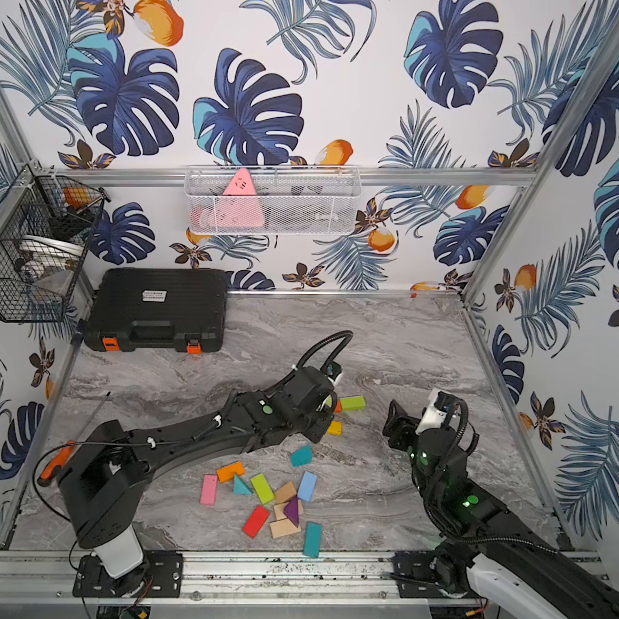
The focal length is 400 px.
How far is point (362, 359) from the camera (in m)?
1.091
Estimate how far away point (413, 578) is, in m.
0.753
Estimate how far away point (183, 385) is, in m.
1.031
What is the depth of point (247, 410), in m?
0.588
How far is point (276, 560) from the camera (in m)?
0.786
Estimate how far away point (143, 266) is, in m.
1.205
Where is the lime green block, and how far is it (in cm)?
(266, 495), 84.9 cm
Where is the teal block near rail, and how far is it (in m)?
(312, 541), 0.801 m
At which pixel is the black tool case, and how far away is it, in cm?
(141, 310), 112.1 cm
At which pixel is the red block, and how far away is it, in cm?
(252, 526), 82.2 cm
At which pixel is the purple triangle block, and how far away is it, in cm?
(291, 509), 80.8 cm
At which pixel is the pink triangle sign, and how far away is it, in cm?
(242, 184), 90.1 cm
